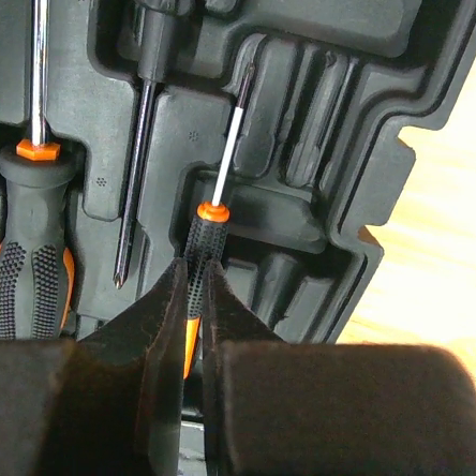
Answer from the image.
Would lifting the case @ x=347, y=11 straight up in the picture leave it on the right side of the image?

Yes.

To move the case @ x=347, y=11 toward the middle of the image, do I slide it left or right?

Left.

